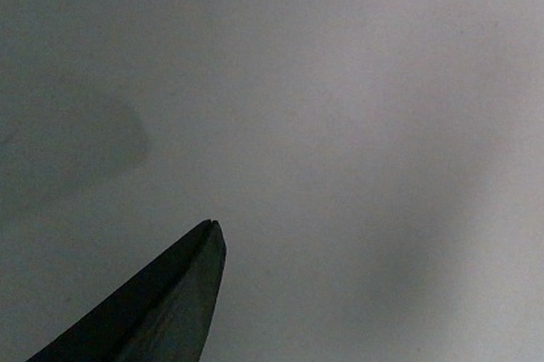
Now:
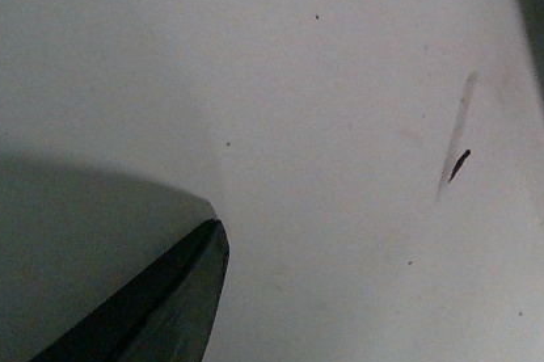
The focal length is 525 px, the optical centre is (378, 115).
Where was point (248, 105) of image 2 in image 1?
out of view
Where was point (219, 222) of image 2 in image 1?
on the gripper
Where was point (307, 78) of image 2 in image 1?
out of view
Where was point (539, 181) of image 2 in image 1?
out of view
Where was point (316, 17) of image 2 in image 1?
out of view
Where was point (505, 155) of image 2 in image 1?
out of view
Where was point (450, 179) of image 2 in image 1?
out of view
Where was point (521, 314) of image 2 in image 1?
out of view
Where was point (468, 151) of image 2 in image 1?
out of view
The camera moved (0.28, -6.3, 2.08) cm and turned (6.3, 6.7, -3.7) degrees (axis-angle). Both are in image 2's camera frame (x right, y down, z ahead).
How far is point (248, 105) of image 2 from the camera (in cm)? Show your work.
Same point in image 1: out of view, so can't triangulate
Depth ≈ 9.9 cm
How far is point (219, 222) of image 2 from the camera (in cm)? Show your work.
Same point in image 1: it moves with the camera, so can't triangulate
Depth ≈ 9.6 cm
